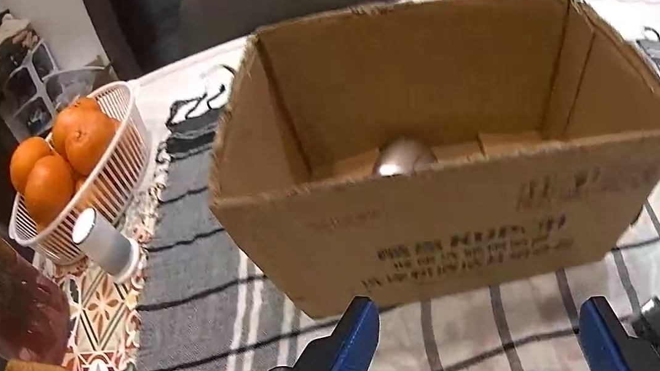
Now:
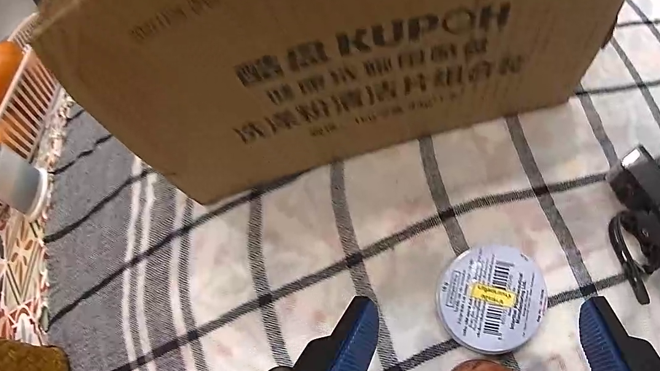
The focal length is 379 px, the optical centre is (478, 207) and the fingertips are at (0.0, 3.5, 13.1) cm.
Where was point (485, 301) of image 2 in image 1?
out of view
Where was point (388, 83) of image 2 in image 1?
[478, 259]
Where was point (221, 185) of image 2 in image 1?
[333, 307]
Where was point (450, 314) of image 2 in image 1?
out of view
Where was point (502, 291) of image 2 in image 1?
out of view
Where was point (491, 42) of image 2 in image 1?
[552, 235]
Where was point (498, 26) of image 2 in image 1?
[557, 227]
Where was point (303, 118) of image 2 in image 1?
[413, 277]
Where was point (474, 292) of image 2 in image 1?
out of view
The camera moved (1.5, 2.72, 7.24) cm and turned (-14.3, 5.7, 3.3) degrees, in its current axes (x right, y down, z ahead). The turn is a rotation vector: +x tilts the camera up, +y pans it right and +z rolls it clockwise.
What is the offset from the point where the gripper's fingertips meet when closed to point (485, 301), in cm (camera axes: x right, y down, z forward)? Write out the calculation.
Same point in image 1: out of view, so can't triangulate
Depth by eye ≈ 16.1 cm
Right of the camera = (x - centre x) × depth / focal length = (485 - 478) × 16.1 / 379 = 0.3 cm
Down from the camera = (y - centre y) × depth / focal length = (301 - 207) × 16.1 / 379 = 4.0 cm
Offset = (right, down, depth) - fingertips = (0.3, 4.0, 16.1) - (0.0, 3.5, 13.1) = (0.3, 0.5, 3.0) cm
Between the fingers? no
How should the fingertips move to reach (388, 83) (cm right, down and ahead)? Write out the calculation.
Same point in image 1: (478, 259)
Lens distortion: too large to triangulate
Depth by eye ≈ 14.8 cm
Right of the camera ≈ -3.7 cm
Down from the camera ≈ -5.1 cm
Offset = (right, down, depth) - fingertips = (-3.7, -5.1, 14.8) - (0.0, 3.5, 13.1) = (-3.7, -8.6, 1.7) cm
Between the fingers? no
